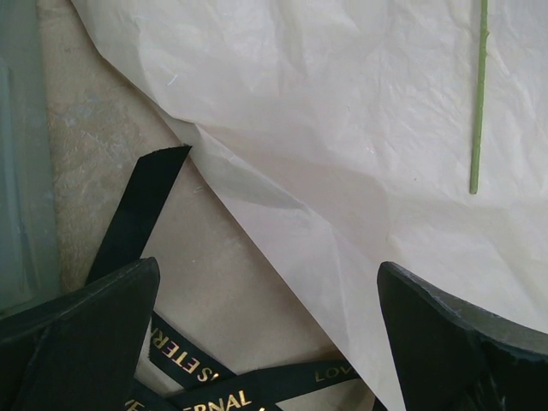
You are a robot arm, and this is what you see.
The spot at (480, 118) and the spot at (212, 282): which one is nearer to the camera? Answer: the spot at (212, 282)
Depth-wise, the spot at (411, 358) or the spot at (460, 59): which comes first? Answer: the spot at (411, 358)
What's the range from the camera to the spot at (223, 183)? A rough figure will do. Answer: 0.23 metres
